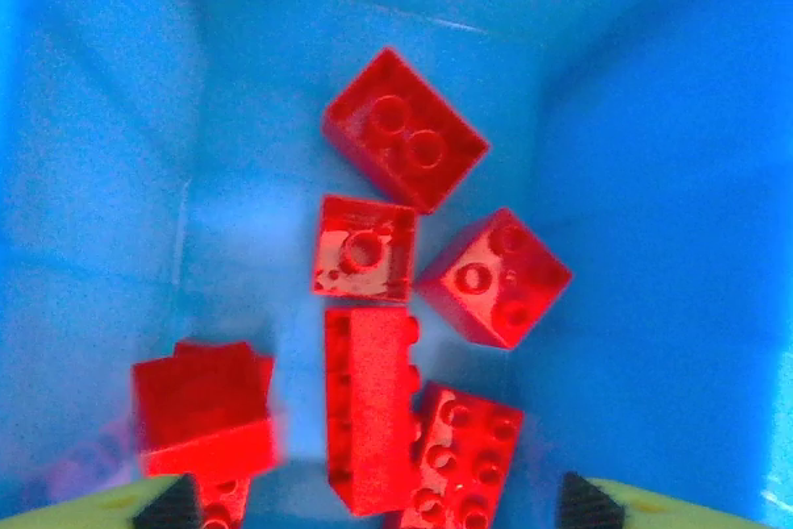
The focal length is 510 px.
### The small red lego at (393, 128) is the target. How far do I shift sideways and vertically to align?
Right: 0.4 cm, then up: 5.1 cm.

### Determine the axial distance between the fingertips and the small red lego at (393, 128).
About 11.2 cm.

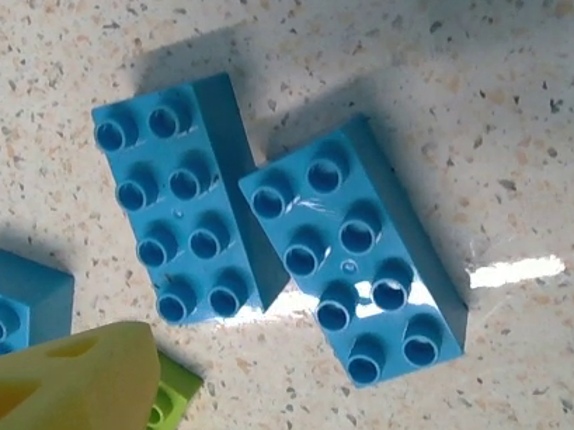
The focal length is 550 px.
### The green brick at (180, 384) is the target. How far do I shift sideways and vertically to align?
Left: 6.0 cm, then down: 7.4 cm.

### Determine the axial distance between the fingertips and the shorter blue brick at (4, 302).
About 5.9 cm.

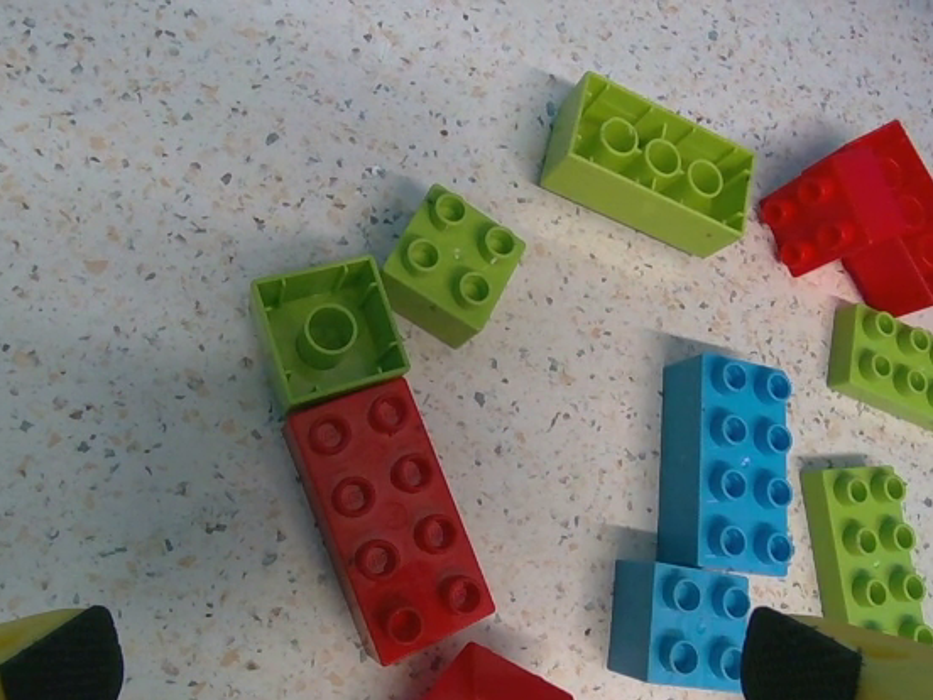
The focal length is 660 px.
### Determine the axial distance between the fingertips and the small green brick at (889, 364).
About 14.3 cm.

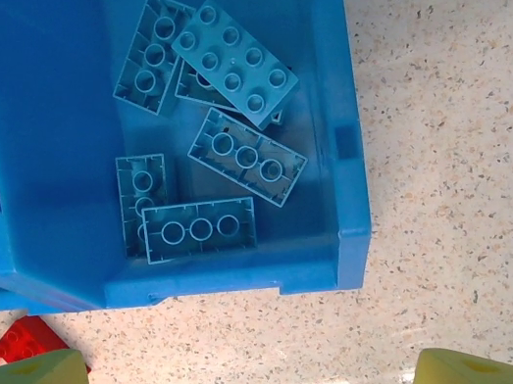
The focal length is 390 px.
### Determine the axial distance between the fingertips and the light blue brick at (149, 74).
About 17.8 cm.

